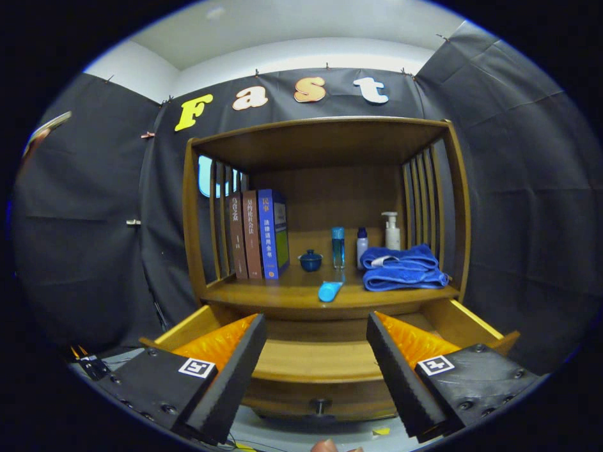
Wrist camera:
Has the pulled-out wooden drawer at 318,362 got more than 0.15 metres of space between it and the camera? Write 1 for yes and 0 for no.

1

Pixel 243,232 — depth? Use a full sentence.

Pixel 243,232 has a depth from the camera of 0.547 metres.

Find the distance between pixel 327,123 and the pulled-out wooden drawer at 318,362. Use a full sentence.

The distance of pixel 327,123 from the pulled-out wooden drawer at 318,362 is about 0.506 metres.

What depth would a depth sensor at the camera report for pixel 162,233? Use a full sentence.

Pixel 162,233 appears at a camera distance of 1.084 metres.

